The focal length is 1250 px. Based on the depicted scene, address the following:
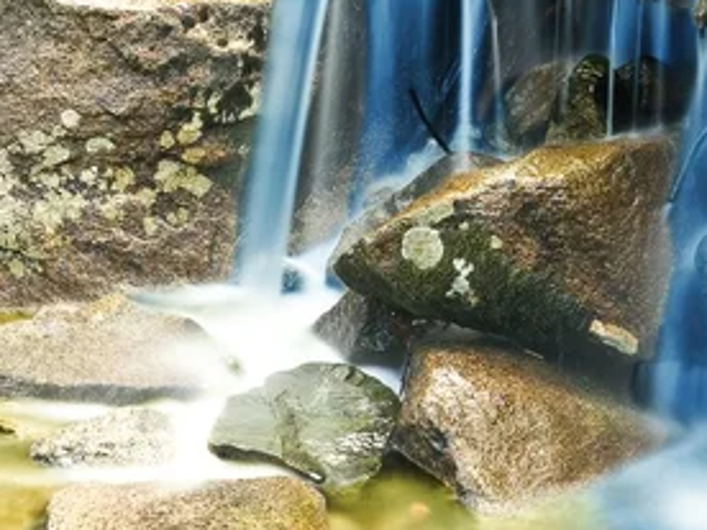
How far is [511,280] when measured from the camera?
4.79 m

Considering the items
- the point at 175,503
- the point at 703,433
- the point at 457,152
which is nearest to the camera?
the point at 175,503

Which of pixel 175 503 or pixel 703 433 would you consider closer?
pixel 175 503

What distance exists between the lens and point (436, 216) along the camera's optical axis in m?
4.80

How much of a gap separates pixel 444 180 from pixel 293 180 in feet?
2.69

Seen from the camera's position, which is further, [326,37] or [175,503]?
[326,37]

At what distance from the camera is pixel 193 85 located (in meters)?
5.72

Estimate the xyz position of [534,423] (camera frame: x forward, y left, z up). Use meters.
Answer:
(4.61, -0.65, -0.57)

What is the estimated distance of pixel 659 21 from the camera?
542 cm

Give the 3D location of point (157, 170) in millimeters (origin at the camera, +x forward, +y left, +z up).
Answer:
(5795, 917, 443)

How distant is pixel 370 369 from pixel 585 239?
1057 mm

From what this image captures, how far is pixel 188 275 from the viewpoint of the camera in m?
5.89

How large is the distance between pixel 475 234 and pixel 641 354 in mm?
826

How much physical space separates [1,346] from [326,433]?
1.45 metres

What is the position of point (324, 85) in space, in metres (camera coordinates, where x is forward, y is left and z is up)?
(5.96, 0.14, 0.86)

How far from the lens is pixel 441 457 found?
447 centimetres

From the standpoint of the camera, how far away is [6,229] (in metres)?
5.63

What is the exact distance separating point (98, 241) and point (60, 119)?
23.3 inches

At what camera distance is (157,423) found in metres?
4.65

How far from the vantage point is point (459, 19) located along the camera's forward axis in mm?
6107

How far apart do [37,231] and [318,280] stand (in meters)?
1.33

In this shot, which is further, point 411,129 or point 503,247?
point 411,129

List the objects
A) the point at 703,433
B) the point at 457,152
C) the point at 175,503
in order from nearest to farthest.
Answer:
the point at 175,503
the point at 703,433
the point at 457,152
